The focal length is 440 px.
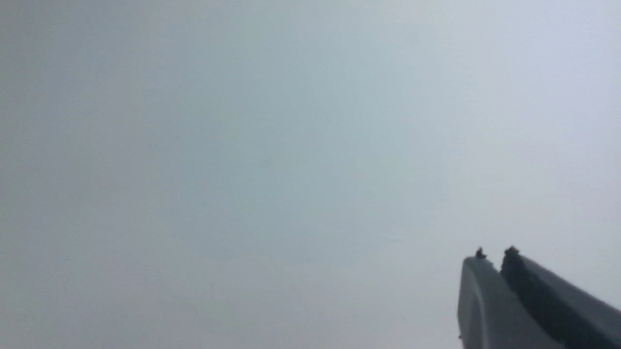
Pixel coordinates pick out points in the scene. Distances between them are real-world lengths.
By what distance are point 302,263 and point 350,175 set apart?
0.075 meters

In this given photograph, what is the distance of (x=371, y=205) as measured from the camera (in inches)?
12.73

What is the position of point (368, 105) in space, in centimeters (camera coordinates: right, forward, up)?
(4.1, 31.1, 5.1)

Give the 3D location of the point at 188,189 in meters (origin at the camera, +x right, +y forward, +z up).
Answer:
(-0.089, 0.318, -0.008)

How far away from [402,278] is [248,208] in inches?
5.05

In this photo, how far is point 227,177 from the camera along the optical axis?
1.041 ft

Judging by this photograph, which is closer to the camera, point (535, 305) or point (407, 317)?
point (535, 305)

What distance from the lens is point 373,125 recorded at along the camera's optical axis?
0.314 m

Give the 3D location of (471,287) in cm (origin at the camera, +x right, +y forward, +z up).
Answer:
(3.7, 10.2, -2.5)

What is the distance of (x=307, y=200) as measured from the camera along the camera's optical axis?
0.322 m

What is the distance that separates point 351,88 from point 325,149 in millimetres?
47

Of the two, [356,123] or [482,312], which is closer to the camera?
[482,312]

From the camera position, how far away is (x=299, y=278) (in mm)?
333

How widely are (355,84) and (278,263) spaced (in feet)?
0.470

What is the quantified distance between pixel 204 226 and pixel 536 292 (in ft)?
0.852

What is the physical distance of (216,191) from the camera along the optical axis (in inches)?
12.55

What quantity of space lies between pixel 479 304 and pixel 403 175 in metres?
0.233

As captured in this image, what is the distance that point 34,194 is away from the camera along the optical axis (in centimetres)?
31.6

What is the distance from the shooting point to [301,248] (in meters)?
0.328

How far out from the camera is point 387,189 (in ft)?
1.055

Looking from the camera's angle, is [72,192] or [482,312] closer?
[482,312]
